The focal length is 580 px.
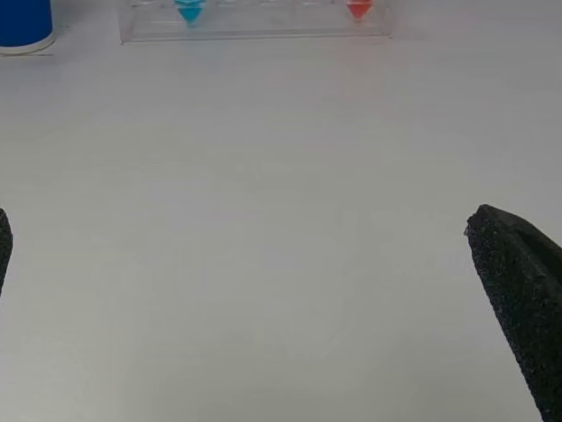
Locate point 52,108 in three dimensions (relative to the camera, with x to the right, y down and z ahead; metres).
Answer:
(-0.170, -0.076, 0.418)

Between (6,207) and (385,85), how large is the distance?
292 mm

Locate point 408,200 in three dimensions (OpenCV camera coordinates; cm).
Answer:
(7.2, -0.6, 35.3)

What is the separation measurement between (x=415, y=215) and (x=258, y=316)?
0.386ft

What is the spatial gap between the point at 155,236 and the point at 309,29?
302 millimetres

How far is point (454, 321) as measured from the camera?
281 millimetres

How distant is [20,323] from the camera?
0.261m

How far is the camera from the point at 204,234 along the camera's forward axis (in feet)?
1.042

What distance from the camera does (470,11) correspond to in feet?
1.943

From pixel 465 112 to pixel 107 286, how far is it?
11.27 inches

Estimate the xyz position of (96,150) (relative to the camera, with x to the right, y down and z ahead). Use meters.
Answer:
(-0.123, -0.040, 0.377)

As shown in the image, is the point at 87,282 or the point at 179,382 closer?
the point at 179,382

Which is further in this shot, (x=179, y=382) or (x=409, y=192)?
(x=409, y=192)

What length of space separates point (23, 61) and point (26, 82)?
0.138ft

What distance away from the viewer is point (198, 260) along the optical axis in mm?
302

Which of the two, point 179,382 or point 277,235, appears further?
point 277,235

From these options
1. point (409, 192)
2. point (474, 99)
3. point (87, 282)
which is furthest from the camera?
point (474, 99)

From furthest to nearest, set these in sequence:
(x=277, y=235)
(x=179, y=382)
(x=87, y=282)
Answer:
(x=277, y=235) → (x=87, y=282) → (x=179, y=382)

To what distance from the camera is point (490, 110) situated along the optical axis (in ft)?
1.449

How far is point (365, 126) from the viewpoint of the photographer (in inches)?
16.40

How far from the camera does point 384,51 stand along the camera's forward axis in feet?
1.682

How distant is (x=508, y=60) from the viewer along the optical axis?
509 mm

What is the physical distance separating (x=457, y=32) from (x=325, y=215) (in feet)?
0.981
